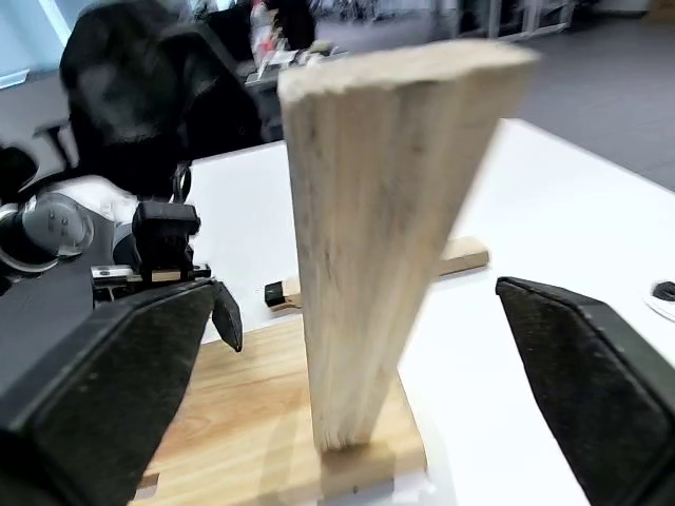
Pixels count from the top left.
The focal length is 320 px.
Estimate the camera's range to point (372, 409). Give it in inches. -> 6.6
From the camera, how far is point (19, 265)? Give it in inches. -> 11.6
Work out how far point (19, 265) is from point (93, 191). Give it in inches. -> 3.9
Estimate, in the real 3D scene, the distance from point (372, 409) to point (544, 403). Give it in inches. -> 4.2
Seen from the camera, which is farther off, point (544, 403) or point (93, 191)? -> point (93, 191)
